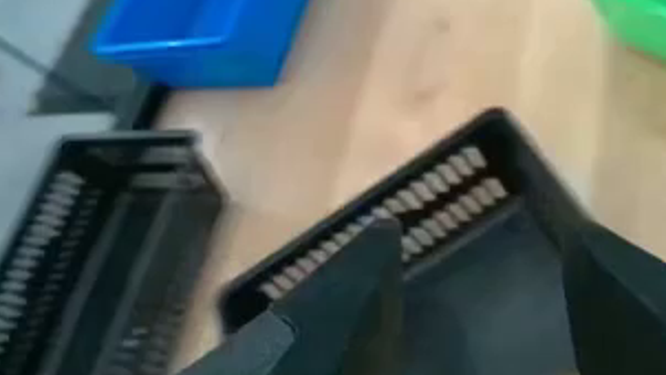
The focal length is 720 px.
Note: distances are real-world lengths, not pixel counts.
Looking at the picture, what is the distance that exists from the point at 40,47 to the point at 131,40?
2060 millimetres

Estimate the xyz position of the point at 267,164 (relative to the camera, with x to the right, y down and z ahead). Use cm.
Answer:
(-3.7, -1.4, 43.2)

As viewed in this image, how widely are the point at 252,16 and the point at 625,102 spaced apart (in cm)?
21.8

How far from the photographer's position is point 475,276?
0.329 meters

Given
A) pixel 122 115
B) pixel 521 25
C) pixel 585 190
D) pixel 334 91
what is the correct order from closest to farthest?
pixel 585 190
pixel 521 25
pixel 334 91
pixel 122 115

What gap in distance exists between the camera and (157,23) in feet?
1.636

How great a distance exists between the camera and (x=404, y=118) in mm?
397

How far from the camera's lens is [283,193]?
415mm

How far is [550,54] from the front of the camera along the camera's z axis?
0.367 m

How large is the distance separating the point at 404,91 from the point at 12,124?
2071 mm

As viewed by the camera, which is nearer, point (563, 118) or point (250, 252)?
point (563, 118)

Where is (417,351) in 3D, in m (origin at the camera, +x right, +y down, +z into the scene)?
(0.039, 0.074, 0.327)

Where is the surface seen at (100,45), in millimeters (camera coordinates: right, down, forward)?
(-144, -90, 462)

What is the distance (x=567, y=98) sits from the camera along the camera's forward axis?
1.146 ft

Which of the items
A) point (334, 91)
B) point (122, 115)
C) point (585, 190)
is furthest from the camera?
point (122, 115)

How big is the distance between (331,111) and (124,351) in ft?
0.561

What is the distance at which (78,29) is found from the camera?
7.488 ft

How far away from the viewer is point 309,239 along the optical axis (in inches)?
12.62

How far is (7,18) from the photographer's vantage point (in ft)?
8.391

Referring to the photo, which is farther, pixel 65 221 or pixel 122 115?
pixel 122 115

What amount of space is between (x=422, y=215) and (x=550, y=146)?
0.242ft

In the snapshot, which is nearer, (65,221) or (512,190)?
(512,190)
